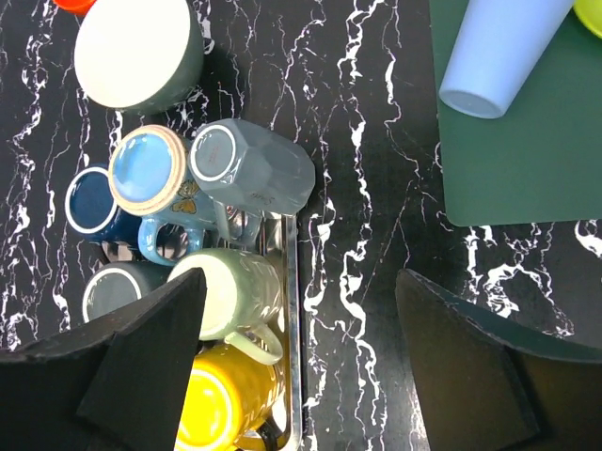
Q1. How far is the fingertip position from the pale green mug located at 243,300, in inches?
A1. 7.1 in

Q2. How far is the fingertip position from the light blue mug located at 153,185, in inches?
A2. 8.7 in

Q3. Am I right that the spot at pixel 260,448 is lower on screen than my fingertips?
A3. yes

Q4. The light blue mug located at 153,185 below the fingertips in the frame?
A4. no

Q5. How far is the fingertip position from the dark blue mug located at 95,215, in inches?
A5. 12.2 in

